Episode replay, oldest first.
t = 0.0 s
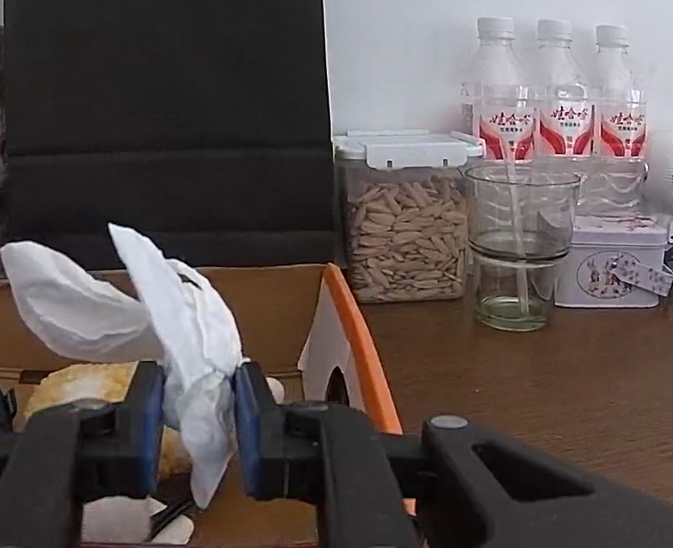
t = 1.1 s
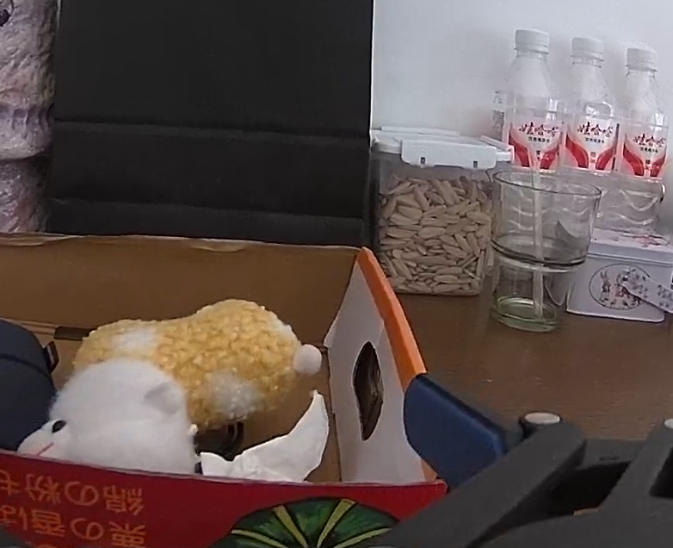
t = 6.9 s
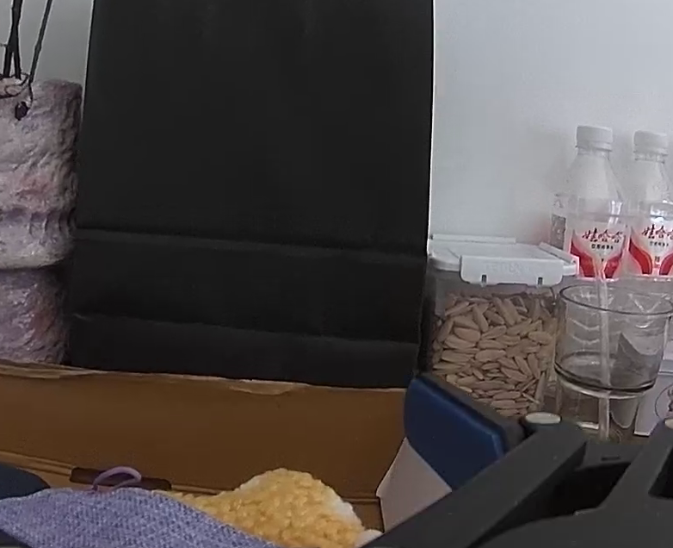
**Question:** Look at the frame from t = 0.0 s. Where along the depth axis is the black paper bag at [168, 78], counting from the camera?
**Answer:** about 44.0cm

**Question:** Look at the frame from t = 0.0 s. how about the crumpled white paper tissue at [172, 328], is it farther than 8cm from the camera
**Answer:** yep

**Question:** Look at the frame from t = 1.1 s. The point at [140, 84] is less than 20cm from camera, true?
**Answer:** nope

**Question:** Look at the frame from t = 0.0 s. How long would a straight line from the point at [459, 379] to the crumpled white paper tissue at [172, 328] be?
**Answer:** about 28.4cm

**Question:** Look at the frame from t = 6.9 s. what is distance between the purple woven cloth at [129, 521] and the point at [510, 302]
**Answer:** about 32.2cm

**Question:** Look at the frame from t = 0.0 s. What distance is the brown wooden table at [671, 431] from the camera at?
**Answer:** about 31.3cm

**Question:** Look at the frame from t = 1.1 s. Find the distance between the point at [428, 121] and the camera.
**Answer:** about 59.0cm

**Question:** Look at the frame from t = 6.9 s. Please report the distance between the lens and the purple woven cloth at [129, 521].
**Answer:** about 19.9cm

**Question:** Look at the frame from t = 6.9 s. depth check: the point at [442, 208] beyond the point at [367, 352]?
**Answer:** yep

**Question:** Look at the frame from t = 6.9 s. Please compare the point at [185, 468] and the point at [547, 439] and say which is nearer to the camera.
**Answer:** the point at [547, 439]

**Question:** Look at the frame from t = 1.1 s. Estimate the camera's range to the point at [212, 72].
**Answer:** about 46.4cm

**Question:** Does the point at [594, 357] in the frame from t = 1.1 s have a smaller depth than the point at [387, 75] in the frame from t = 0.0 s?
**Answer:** yep

